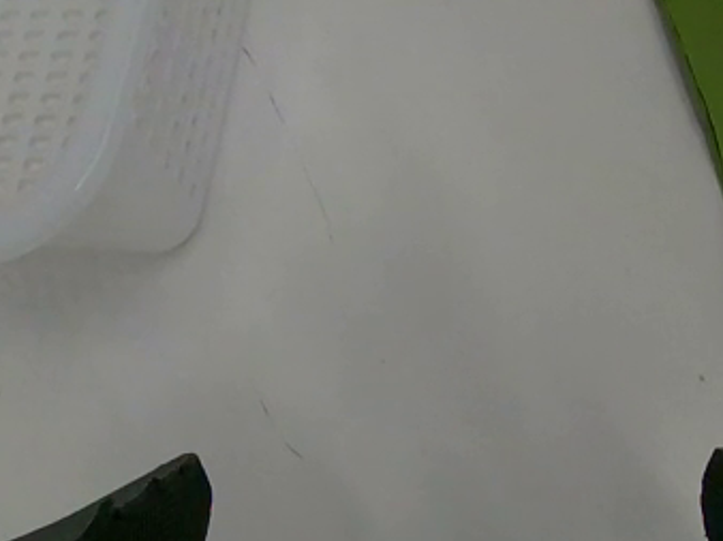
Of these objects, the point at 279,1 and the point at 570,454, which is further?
the point at 279,1

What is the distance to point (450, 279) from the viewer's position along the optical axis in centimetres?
28.4

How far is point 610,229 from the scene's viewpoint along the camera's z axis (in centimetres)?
27.0

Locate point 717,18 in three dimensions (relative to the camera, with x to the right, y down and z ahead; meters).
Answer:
(0.119, -0.085, 0.278)

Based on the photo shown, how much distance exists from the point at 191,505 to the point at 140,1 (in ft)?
0.47

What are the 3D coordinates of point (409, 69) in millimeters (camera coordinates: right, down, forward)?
(18, -73, 315)

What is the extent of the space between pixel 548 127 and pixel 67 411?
203mm

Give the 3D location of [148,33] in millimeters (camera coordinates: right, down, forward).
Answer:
(-54, -60, 230)

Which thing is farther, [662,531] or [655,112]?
[655,112]

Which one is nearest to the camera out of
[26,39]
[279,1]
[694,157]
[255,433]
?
[694,157]

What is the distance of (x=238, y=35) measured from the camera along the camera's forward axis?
0.33 metres

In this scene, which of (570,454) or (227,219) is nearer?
(570,454)

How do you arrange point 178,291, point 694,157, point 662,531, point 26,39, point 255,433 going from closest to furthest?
point 662,531, point 694,157, point 255,433, point 178,291, point 26,39

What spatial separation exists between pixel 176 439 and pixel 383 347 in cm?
8.2

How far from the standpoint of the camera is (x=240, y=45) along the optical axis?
1.106 feet

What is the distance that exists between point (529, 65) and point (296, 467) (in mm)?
162

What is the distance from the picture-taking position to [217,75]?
0.31 meters

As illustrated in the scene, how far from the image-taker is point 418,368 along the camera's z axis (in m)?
0.28

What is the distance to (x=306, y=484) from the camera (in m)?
0.28

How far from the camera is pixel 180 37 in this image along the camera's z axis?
0.897ft

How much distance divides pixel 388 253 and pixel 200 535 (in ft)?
0.53

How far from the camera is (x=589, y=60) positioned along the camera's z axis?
0.957 ft

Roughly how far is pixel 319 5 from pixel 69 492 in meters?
0.20
